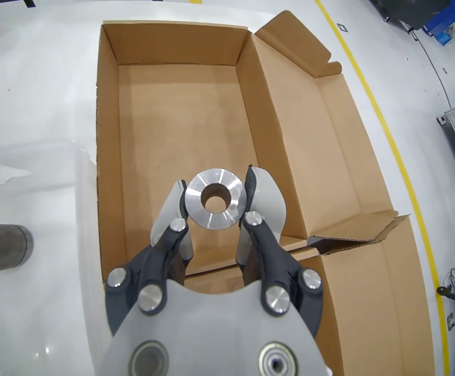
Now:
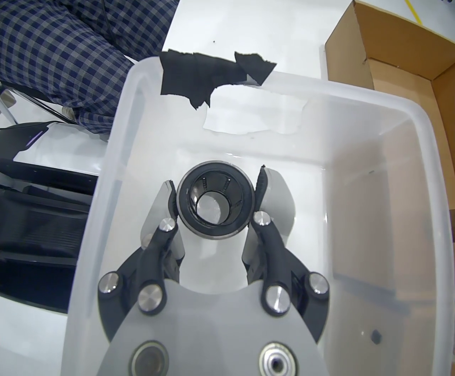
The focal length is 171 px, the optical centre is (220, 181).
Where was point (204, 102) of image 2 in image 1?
out of view
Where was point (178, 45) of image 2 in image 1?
out of view
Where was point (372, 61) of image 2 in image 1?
[166, 65]
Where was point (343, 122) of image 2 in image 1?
[47, 160]
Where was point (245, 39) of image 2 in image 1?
[38, 77]
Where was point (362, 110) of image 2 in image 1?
[38, 154]
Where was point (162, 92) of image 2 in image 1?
out of view
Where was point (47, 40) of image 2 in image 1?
out of view
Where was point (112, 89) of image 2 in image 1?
out of view
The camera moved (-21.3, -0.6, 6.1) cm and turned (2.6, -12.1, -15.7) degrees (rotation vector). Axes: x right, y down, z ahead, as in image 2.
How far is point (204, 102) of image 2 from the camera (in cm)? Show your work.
Match in image 1: out of view, so can't triangulate
Depth ≈ 12.1 cm
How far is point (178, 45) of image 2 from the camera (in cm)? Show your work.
Match in image 1: out of view, so can't triangulate
Depth ≈ 23.3 cm
